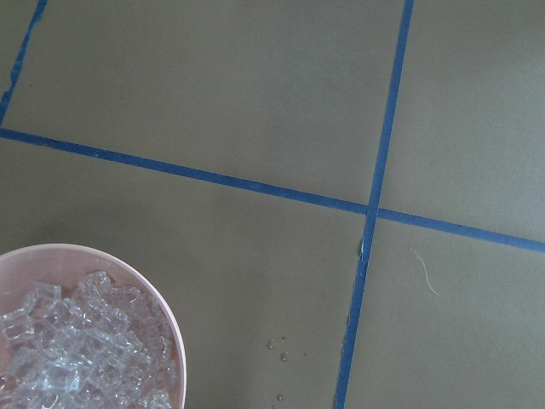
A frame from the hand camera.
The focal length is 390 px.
**Question:** Need depth of the surface at 321,169 from the camera.
**Answer:** The camera is separated from the surface at 321,169 by 408 millimetres.

**Question:** Need depth of the surface at 162,230 from the camera.
**Answer:** The camera is separated from the surface at 162,230 by 396 millimetres.

**Question:** Need depth of the surface at 530,76 from the camera.
**Answer:** The camera is separated from the surface at 530,76 by 430 millimetres.

**Question:** Need depth of the surface at 369,380 from the camera.
**Answer:** The camera is separated from the surface at 369,380 by 372 millimetres.

**Question:** Need depth of the surface at 407,16 from the camera.
**Answer:** The camera is separated from the surface at 407,16 by 441 millimetres.

